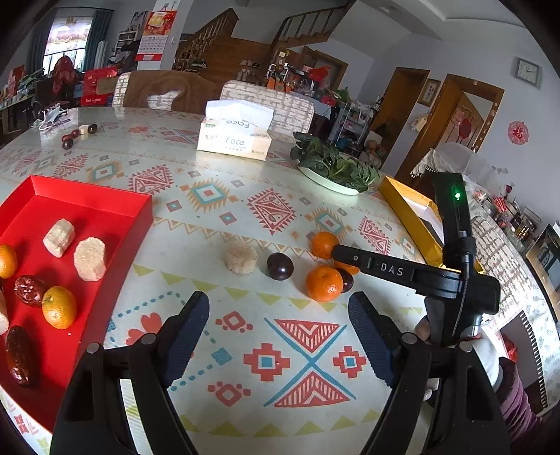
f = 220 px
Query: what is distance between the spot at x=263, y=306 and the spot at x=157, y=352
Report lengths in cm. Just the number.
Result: 12.7
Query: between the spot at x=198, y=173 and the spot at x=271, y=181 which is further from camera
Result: spot at x=271, y=181
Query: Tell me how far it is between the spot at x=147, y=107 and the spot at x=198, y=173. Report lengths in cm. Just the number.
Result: 68.6
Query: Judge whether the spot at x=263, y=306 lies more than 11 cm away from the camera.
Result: Yep
